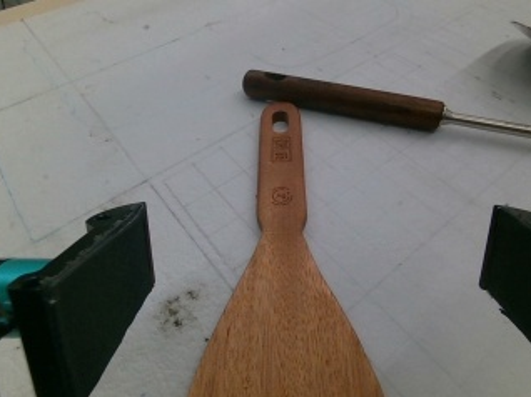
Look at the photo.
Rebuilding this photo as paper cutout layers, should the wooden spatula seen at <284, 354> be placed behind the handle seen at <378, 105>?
no

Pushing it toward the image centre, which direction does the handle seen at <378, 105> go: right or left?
left

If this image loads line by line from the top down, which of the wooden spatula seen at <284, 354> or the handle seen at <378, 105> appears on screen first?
the handle

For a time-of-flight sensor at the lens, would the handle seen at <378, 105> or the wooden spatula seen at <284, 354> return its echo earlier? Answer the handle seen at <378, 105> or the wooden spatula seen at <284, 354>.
the wooden spatula

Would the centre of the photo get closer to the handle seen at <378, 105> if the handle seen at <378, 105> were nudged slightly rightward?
no

